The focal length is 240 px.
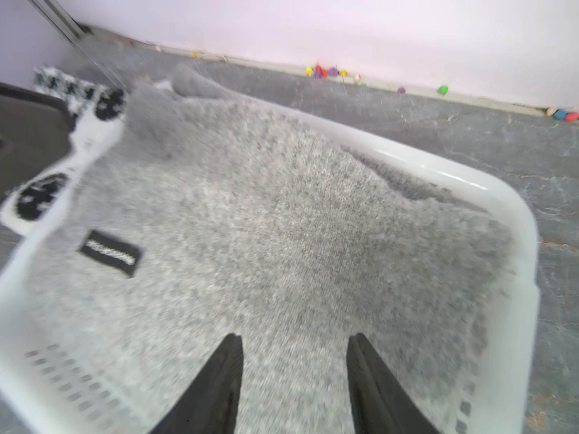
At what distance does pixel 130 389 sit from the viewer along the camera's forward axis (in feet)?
0.52

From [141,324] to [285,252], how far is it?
10.6 centimetres

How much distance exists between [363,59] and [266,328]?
335mm

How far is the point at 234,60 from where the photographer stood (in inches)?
15.40

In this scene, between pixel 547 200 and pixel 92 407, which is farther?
pixel 547 200

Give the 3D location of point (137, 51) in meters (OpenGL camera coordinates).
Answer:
(-0.269, 0.273, -0.427)

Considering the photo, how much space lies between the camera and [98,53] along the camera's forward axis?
439mm

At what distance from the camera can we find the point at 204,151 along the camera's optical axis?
17.6 centimetres

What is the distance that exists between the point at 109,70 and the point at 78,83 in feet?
0.34

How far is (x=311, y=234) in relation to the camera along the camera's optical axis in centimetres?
16.9

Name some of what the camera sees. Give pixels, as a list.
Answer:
- shallow whitish perforated plastic basket [469,179]

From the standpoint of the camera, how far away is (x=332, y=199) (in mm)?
164

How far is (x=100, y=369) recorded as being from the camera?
0.17m

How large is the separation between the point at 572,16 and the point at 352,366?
33.3cm

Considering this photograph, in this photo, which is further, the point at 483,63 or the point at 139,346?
the point at 483,63

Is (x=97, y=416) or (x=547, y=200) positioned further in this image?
(x=547, y=200)

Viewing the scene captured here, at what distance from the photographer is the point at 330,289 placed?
0.16 m

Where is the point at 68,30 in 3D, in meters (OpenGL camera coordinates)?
(-0.419, 0.329, -0.456)
